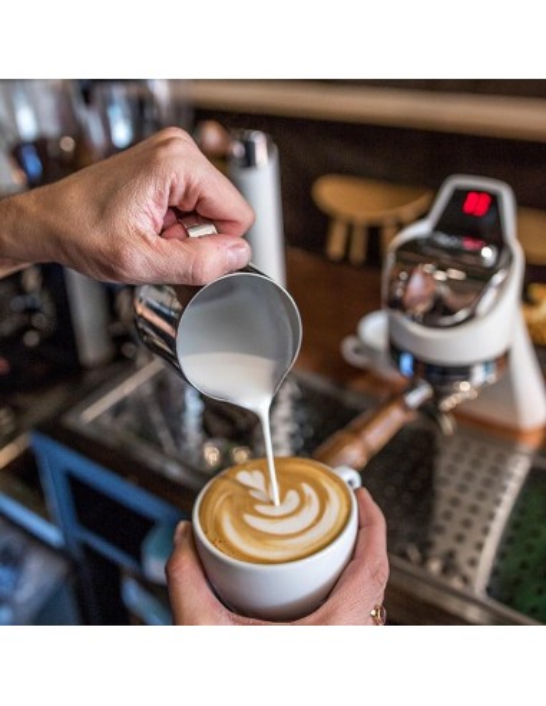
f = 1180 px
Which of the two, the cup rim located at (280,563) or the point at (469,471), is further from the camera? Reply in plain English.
That would be the point at (469,471).
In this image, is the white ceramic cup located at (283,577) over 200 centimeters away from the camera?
no
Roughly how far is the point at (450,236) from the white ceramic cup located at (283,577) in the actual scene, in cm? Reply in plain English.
That's roughly 32.4 centimeters.
